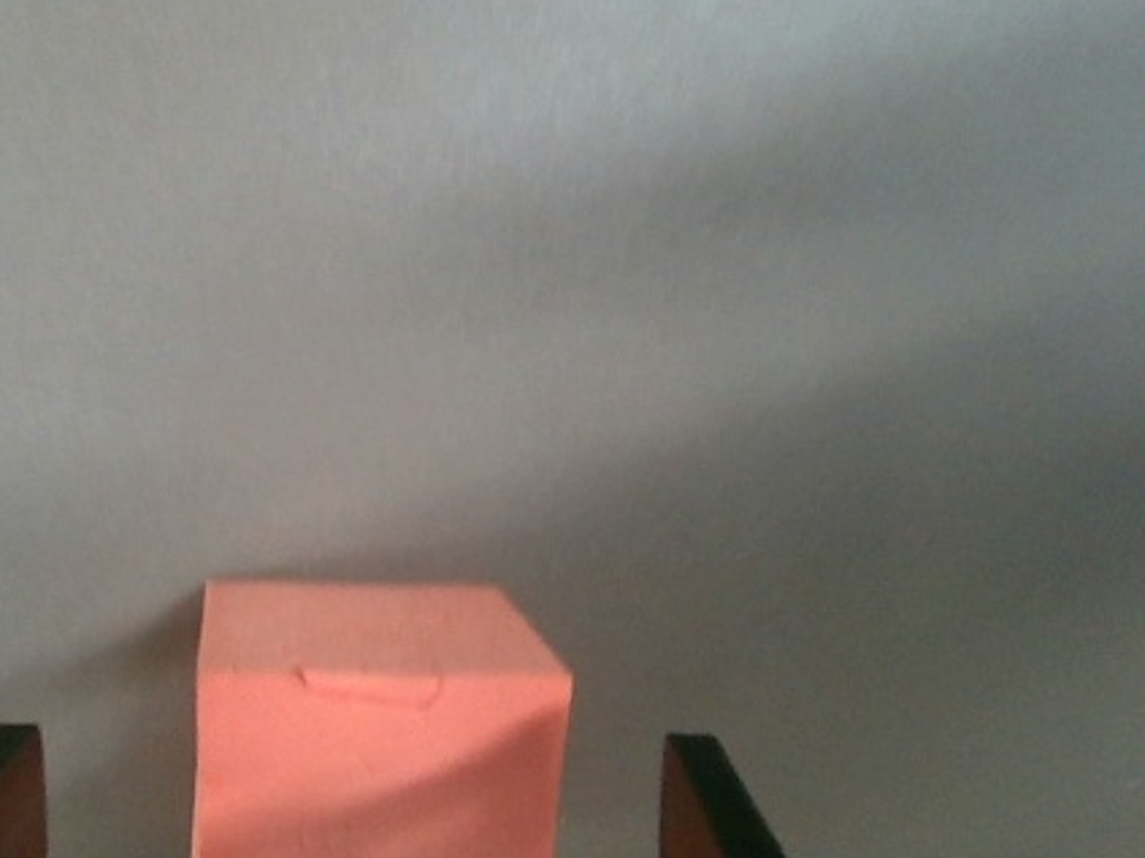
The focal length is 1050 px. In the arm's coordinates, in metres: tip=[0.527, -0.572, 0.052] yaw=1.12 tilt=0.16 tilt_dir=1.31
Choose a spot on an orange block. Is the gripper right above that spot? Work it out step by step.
Orange block: pixel (377, 805)
Where the gripper would land: (354, 792)
Gap right in the image ≈ 0.003 m
Gap up in the image ≈ -0.001 m
Image right, in the arm's axes = (cos(yaw), sin(yaw)) = (cos(1.12), sin(1.12)) = (0.436, 0.900)
Image up, in the arm's axes = (-sin(yaw), cos(yaw)) = (-0.900, 0.436)
Move = gap right × image right + gap up × image up = 0.003 × (0.436, 0.900) + (-0.001) × (-0.900, 0.436) = (0.002, 0.002) m
Target = tip + move = (0.527, -0.572) + (0.002, 0.002) = (0.529, -0.570) m
Length of the move = √(0.002² + 0.002²) = 0.003 m
Lined up (within 0.02 m)? 0.003 < 0.02, so yes
